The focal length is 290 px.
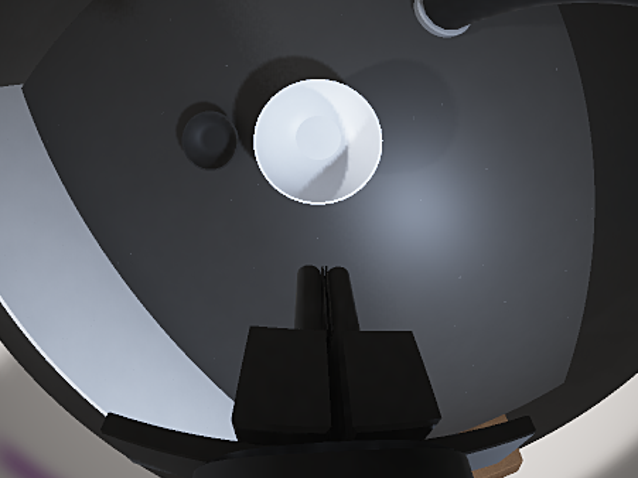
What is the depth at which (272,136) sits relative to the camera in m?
0.399

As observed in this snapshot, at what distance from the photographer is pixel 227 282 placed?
0.543m

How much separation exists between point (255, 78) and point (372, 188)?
0.250 metres

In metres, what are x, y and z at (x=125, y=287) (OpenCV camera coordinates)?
(-0.428, 0.110, 0.549)

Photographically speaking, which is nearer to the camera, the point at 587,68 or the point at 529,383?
the point at 529,383

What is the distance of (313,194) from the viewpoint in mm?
416

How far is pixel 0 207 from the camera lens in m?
0.292

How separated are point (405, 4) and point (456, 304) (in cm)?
56.2

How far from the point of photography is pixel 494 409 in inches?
30.89

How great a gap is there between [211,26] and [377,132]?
0.300 meters

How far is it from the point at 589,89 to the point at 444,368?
1.498 metres

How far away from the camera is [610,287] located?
1.420 metres

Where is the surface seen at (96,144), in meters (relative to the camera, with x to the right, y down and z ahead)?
(-0.412, -0.175, 0.419)

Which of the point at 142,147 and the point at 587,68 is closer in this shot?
the point at 142,147

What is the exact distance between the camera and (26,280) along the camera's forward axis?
31.7 cm

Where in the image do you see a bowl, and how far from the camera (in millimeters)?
[317,142], 424 millimeters

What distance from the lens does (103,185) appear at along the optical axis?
455 mm

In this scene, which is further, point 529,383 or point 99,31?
point 529,383
